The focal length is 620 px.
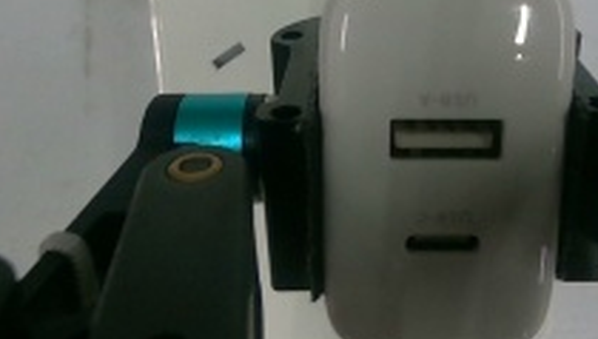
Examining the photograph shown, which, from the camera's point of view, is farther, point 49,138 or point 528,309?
point 49,138

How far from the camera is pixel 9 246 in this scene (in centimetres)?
17.9

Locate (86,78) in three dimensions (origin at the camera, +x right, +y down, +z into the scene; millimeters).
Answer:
(-55, -24, 169)

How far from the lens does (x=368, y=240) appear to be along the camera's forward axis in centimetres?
9.3

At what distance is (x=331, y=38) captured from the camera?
0.087 m

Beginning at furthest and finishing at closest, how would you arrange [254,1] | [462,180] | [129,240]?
1. [254,1]
2. [462,180]
3. [129,240]

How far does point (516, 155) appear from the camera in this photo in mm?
86

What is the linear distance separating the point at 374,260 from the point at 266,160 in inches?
0.89

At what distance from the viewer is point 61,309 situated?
0.071 metres

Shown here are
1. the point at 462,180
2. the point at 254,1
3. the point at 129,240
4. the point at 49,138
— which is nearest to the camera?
the point at 129,240

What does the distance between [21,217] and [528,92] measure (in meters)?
0.143

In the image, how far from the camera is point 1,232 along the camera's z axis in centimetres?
17.8

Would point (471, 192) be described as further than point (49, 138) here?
No

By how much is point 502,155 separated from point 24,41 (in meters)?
0.133

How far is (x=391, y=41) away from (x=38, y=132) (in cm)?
12.0

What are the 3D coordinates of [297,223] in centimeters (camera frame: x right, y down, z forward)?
(0.0, 0.8, 9.2)

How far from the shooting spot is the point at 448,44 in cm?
8.4

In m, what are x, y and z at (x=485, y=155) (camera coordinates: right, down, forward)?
(0.027, -0.002, 0.087)

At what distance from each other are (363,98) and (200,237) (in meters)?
0.033

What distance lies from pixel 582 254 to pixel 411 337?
2.9 cm

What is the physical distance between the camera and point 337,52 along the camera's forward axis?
8.7 centimetres

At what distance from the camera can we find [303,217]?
91 millimetres
